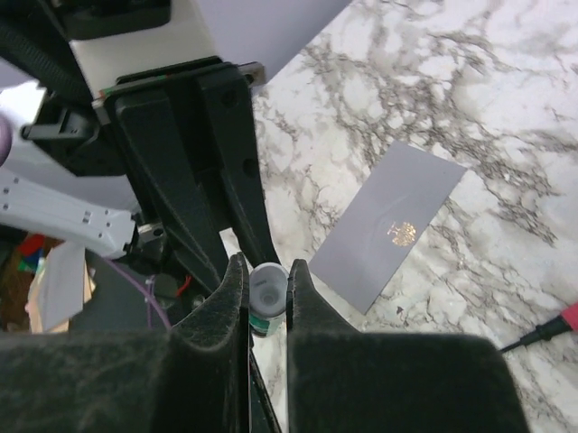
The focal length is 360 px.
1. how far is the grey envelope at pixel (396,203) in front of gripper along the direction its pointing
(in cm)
Around 23.5 cm
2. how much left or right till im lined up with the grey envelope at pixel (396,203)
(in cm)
Right: 14.4 cm
